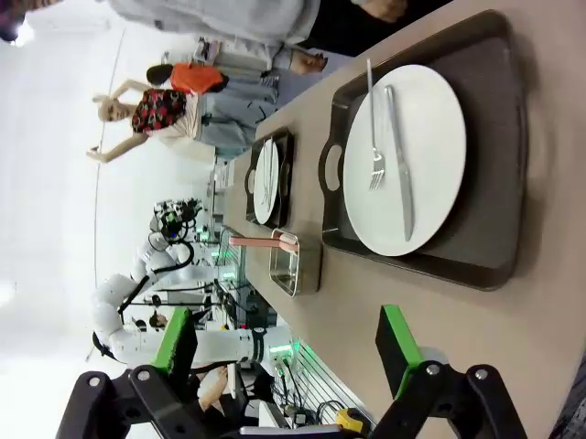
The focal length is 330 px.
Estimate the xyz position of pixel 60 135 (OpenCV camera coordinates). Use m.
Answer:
(-3.510, -1.356, 4.007)

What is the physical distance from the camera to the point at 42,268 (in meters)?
4.044

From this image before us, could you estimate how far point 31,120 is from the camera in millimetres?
3747

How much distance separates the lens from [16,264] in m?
3.807

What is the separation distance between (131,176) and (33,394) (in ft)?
11.799

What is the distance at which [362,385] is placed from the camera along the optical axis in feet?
1.610

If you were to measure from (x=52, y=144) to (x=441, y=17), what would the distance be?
5347 mm

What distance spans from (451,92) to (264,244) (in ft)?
1.608

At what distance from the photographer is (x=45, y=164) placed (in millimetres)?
3947

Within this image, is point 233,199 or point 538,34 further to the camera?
point 233,199

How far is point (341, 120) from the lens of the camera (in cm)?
58.1

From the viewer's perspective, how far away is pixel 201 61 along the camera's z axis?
13.874 ft

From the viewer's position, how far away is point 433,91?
1.170 feet

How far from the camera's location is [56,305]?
4166mm

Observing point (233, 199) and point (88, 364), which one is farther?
point (88, 364)

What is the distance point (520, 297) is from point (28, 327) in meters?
5.970

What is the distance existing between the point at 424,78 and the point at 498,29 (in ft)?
0.403

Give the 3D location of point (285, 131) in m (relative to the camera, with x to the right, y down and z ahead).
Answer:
(-0.024, -0.259, 0.887)

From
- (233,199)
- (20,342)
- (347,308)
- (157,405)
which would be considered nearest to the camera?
(157,405)

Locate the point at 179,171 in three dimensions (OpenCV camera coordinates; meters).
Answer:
(-1.729, -0.824, 4.798)

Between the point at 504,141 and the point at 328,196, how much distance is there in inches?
14.20

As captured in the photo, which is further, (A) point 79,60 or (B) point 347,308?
(A) point 79,60

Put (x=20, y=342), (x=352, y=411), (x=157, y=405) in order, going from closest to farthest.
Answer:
1. (x=157, y=405)
2. (x=352, y=411)
3. (x=20, y=342)
